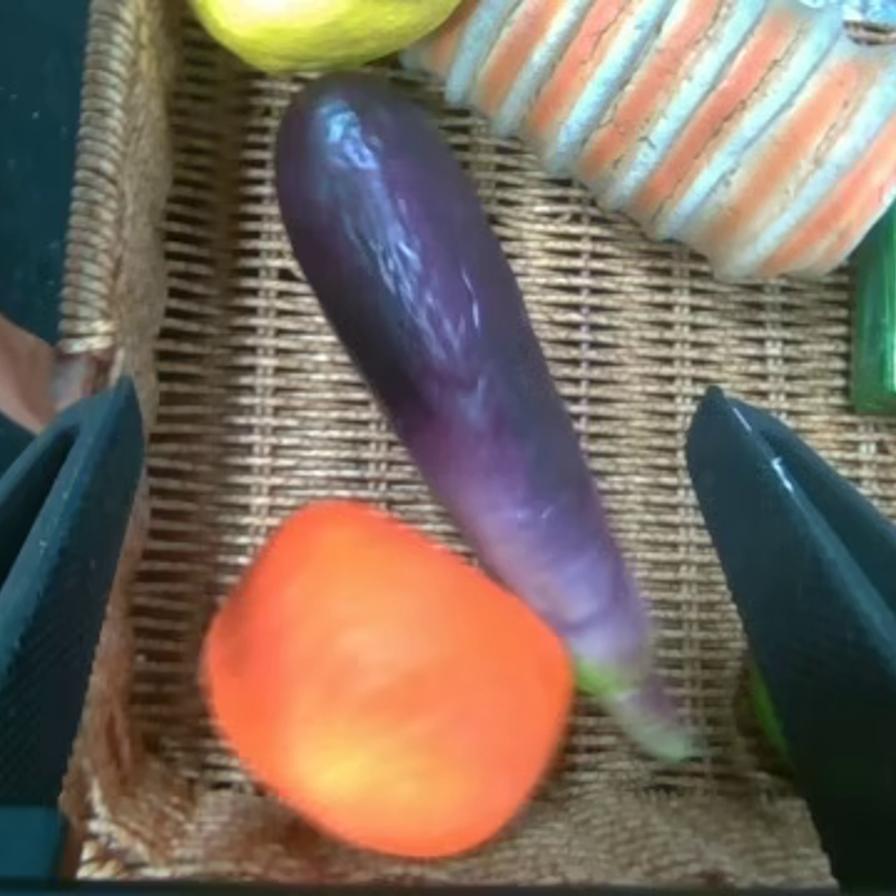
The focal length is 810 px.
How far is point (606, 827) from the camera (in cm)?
18.5
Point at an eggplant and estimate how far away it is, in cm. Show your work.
Pixel: (384, 215)
Endpoints: (415, 461), (555, 391)
Span in the image = sqrt((555 - 415)^2 + (461 - 391)^2) = 157 px
True span ≈ 3.4 cm
Distance = focal length * true span / span in the image = 810 * 3.4 / 157 = 17.5 cm
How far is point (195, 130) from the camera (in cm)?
22.0
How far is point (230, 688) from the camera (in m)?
0.151
